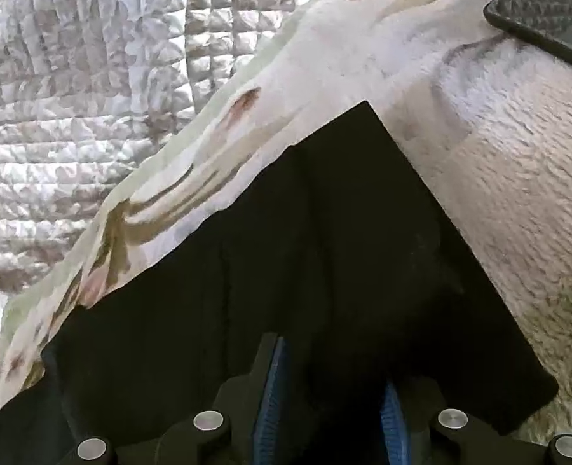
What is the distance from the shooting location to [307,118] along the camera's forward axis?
280mm

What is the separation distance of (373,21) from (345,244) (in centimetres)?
21.5

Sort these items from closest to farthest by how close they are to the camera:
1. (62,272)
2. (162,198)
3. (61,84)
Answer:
(162,198)
(61,84)
(62,272)

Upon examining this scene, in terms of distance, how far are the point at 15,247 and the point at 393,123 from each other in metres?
0.666

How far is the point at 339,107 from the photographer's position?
0.257 m

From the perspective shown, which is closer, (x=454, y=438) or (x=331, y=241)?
(x=454, y=438)

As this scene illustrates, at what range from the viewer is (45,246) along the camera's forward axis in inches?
23.24

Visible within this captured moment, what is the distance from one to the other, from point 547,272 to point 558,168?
0.040 metres

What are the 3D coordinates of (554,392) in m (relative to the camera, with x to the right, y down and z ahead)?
(0.080, 0.048, 0.090)

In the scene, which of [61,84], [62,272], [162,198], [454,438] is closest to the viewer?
[454,438]

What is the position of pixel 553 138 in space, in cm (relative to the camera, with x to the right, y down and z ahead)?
(10.3, -3.8, 12.4)

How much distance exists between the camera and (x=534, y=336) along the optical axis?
10.9cm

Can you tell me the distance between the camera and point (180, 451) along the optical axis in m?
0.068

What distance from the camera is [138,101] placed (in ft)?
1.608

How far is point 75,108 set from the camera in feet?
1.631

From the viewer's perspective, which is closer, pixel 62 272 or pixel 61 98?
pixel 61 98

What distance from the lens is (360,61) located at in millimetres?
264

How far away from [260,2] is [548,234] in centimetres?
47.5

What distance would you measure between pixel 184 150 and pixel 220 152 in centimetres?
10.7

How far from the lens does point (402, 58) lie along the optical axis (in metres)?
0.224

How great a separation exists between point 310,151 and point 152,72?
36.8 cm

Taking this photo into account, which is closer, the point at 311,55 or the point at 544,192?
the point at 544,192

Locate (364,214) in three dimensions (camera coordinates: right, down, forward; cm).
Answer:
(3.2, -0.8, 15.7)
